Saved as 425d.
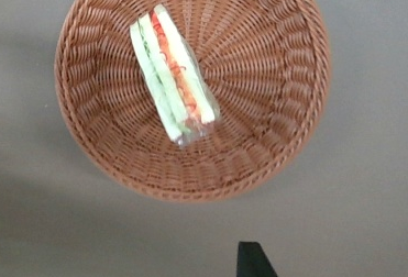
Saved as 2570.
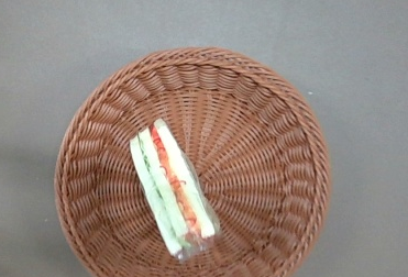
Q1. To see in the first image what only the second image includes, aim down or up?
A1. up

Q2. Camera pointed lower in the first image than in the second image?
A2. yes

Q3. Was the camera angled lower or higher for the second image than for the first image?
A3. higher

